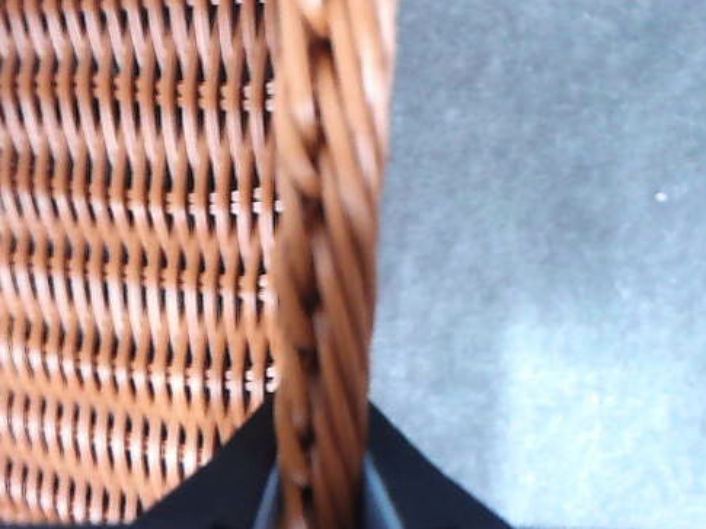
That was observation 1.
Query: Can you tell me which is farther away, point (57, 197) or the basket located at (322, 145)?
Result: point (57, 197)
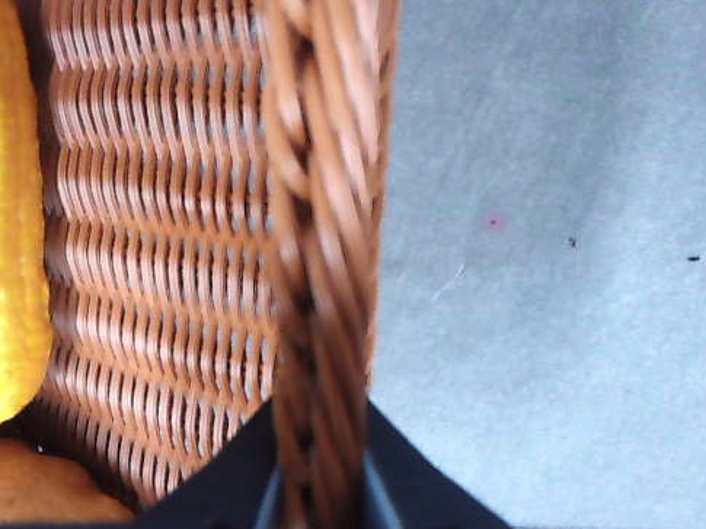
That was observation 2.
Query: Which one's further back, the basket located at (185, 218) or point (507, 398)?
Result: point (507, 398)
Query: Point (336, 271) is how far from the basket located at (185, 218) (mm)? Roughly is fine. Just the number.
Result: 93
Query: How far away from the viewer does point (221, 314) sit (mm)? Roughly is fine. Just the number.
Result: 171
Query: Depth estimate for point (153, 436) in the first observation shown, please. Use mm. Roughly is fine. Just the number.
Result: 159
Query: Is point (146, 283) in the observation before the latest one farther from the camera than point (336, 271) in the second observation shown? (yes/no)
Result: yes
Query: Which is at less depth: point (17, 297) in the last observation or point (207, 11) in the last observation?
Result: point (207, 11) in the last observation
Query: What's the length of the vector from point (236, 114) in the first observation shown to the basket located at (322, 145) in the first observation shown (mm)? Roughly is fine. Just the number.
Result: 63
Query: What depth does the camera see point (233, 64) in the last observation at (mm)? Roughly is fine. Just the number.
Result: 159
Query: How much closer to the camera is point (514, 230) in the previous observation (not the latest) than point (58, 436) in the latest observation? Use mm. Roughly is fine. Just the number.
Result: 65
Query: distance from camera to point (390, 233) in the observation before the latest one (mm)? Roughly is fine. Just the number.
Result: 153
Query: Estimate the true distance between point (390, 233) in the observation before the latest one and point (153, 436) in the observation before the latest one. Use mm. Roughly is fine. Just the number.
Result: 77
